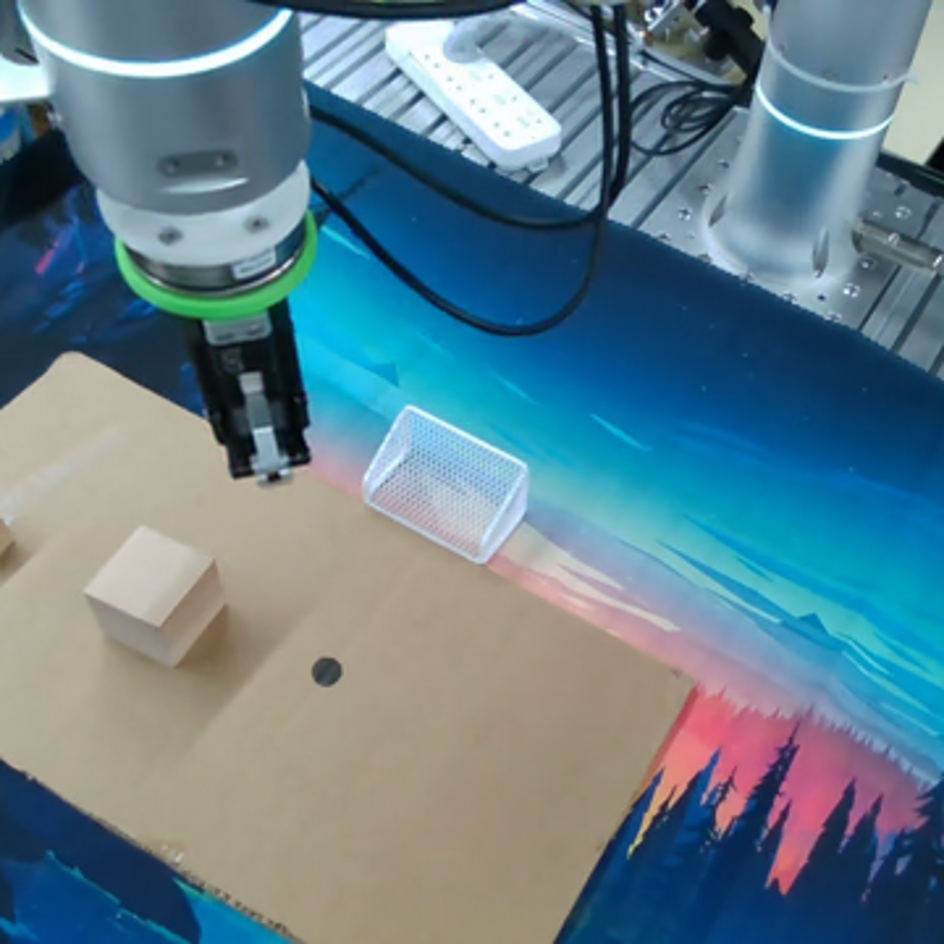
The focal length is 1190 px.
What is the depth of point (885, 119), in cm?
102.8
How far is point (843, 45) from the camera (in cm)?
95.0
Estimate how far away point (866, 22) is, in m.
0.933
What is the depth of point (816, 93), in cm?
98.8
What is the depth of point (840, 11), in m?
0.933
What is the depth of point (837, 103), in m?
0.990
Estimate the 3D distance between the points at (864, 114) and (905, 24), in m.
0.083
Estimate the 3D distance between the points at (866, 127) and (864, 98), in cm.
3.3
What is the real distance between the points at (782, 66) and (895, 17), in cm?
10.4
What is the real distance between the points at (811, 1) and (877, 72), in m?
0.079
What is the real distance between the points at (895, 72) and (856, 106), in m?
0.040
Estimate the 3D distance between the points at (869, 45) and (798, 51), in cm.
5.9
